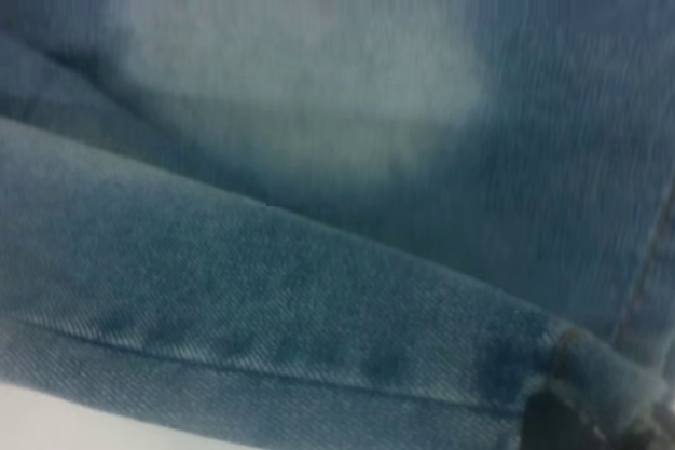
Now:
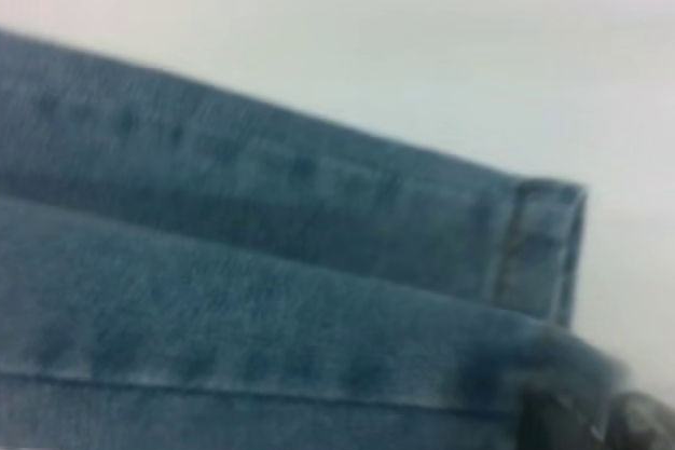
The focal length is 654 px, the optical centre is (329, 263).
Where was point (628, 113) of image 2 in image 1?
out of view
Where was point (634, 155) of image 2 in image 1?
out of view
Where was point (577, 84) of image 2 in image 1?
out of view
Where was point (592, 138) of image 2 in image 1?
out of view
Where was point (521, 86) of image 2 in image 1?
out of view
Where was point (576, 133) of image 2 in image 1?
out of view
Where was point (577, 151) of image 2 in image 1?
out of view
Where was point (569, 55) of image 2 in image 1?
out of view
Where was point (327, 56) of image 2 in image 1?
out of view
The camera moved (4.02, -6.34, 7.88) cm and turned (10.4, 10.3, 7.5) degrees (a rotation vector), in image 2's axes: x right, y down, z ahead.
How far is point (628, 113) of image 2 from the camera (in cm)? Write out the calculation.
In image 1: out of view, so can't triangulate
Depth by eye ~ 22.9 cm
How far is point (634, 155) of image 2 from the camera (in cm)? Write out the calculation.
In image 1: out of view, so can't triangulate
Depth by eye ~ 22.0 cm
